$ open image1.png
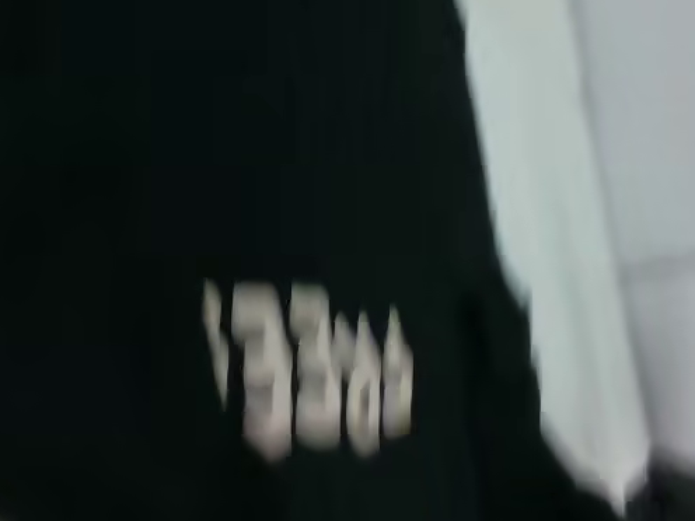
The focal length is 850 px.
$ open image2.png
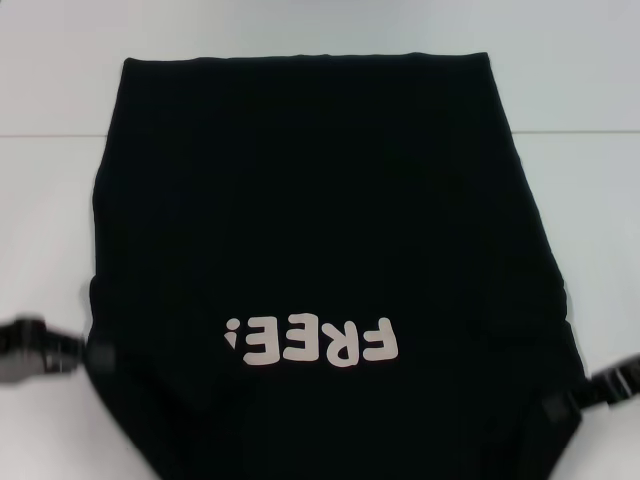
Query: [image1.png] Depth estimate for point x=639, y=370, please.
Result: Roughly 38.0 in
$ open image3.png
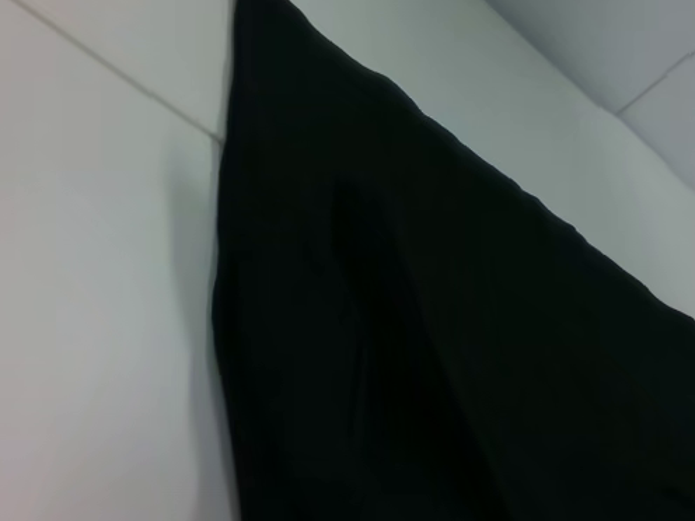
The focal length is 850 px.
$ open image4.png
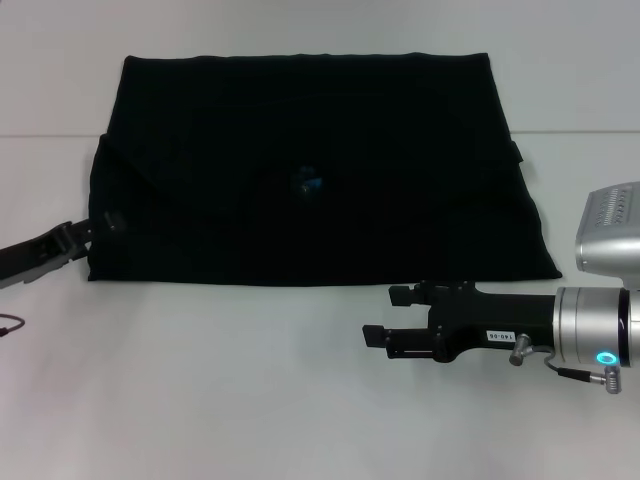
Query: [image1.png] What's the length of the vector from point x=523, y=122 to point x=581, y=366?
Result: Roughly 8.6 in
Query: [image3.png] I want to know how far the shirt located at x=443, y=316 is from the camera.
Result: Roughly 14.7 in
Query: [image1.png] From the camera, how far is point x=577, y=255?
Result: Roughly 32.3 in
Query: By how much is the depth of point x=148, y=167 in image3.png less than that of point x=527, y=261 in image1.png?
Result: 15.0 in
